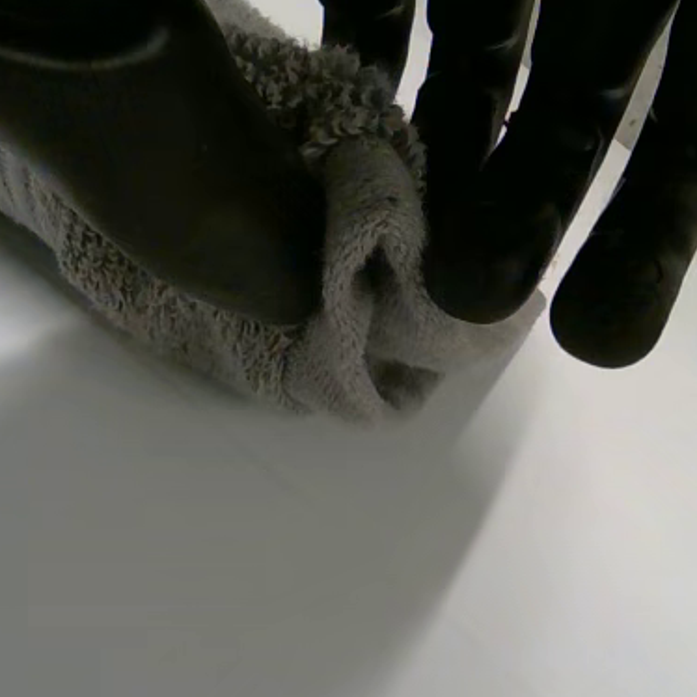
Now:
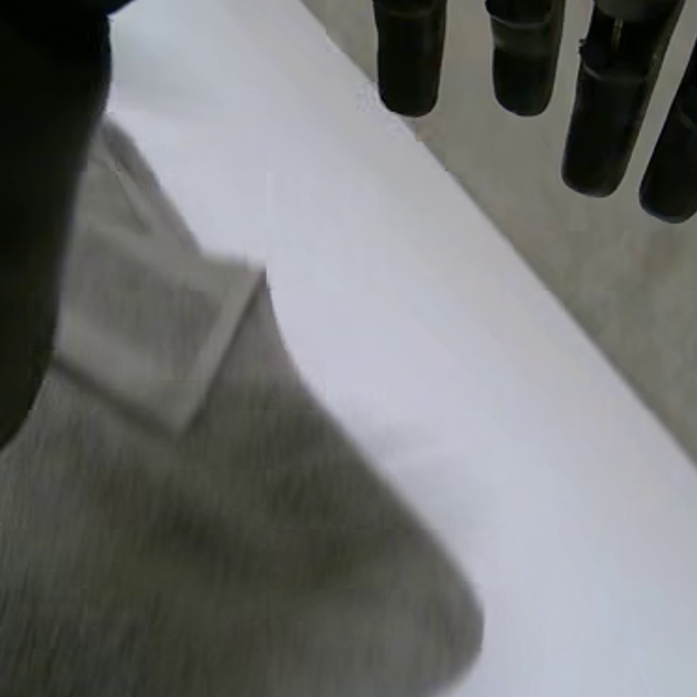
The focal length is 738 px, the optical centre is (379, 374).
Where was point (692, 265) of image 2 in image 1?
out of view
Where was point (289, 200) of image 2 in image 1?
out of view
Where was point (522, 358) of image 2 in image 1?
out of view
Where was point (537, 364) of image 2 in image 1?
out of view
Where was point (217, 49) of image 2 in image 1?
out of view
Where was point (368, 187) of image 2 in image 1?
out of view
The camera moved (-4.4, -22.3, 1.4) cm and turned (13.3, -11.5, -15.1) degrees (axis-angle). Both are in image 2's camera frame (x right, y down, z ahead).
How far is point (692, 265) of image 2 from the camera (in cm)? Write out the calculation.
Same point in image 1: out of view, so can't triangulate
Estimated depth ≈ 61.3 cm
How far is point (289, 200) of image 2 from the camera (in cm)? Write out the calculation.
Same point in image 1: out of view, so can't triangulate
Estimated depth ≈ 49.1 cm
